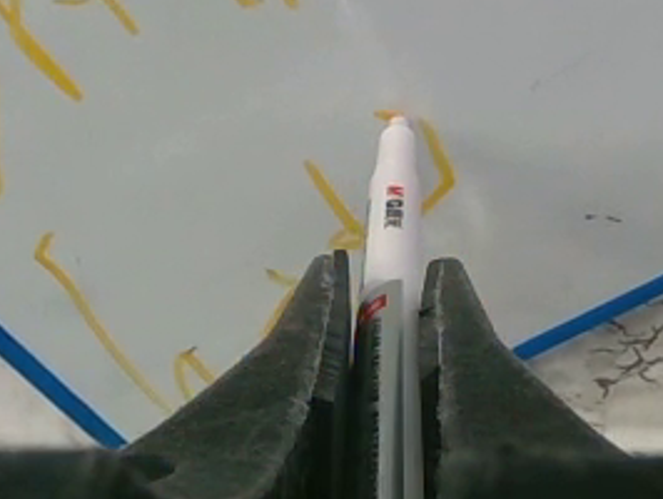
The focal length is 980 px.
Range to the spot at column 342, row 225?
Approximately 23.7 centimeters
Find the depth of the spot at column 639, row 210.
Approximately 24.0 centimeters
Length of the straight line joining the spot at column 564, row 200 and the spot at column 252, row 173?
Approximately 7.6 centimeters
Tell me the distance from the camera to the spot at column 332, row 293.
Approximately 13.2 centimeters
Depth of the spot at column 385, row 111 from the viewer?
Approximately 21.9 centimeters
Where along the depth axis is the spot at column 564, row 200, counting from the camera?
Approximately 23.7 centimeters
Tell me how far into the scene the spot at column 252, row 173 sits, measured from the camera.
Approximately 22.6 centimeters
